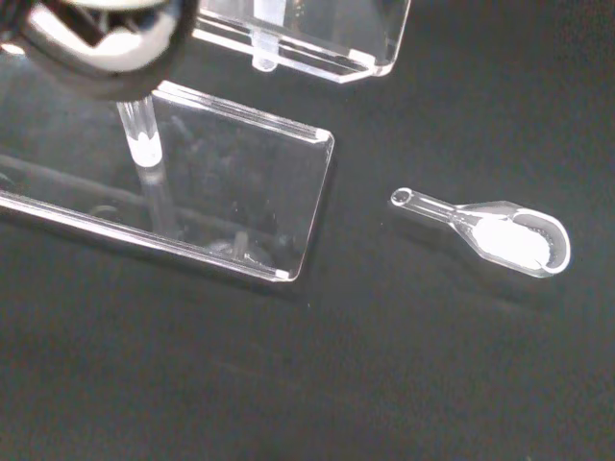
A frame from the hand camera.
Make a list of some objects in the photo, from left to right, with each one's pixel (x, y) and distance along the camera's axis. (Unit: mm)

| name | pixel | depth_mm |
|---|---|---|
| clear plastic container | [183, 172] | 333 |
| clear plastic container | [342, 41] | 158 |
| clear plastic scoop | [530, 242] | 347 |

